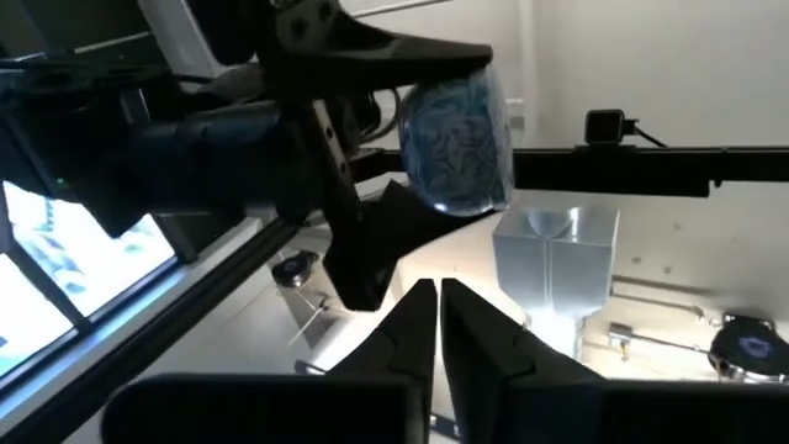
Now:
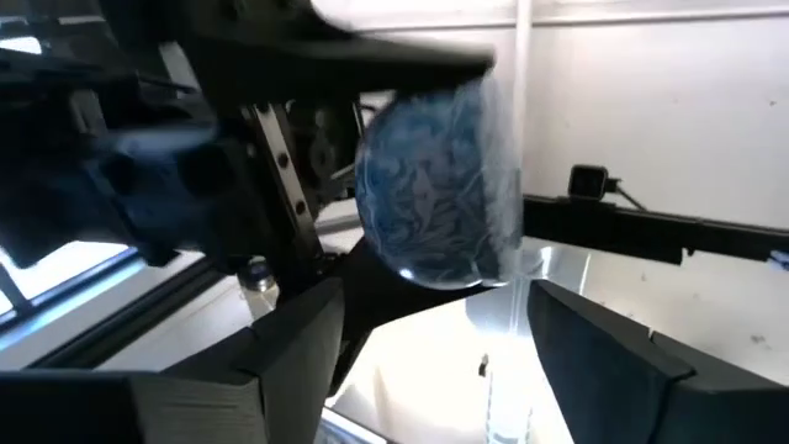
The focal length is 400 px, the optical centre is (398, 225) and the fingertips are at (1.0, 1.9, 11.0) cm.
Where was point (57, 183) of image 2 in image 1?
[134, 165]
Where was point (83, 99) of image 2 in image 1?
[130, 97]
